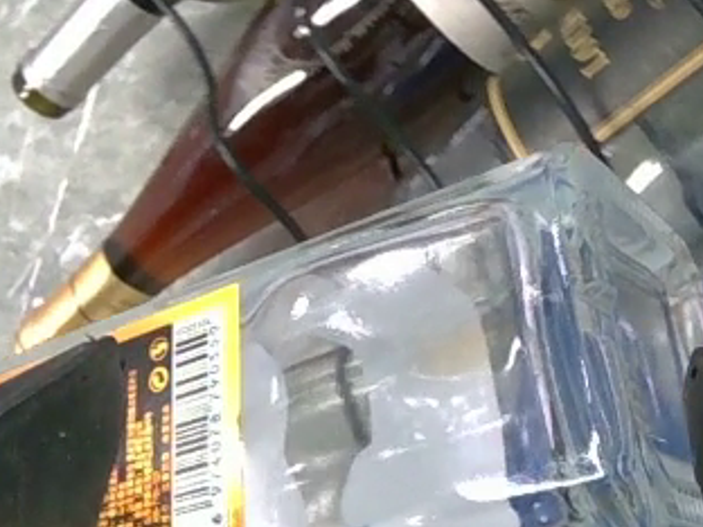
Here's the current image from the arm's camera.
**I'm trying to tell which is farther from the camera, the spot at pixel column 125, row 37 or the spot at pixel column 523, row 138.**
the spot at pixel column 125, row 37

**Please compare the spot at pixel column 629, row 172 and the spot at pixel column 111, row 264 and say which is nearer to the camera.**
the spot at pixel column 629, row 172

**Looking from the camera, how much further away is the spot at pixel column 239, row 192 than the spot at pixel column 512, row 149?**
roughly 9.2 cm

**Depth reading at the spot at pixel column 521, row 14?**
roughly 30.1 cm

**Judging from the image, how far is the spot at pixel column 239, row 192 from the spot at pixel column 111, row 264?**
roughly 6.1 cm

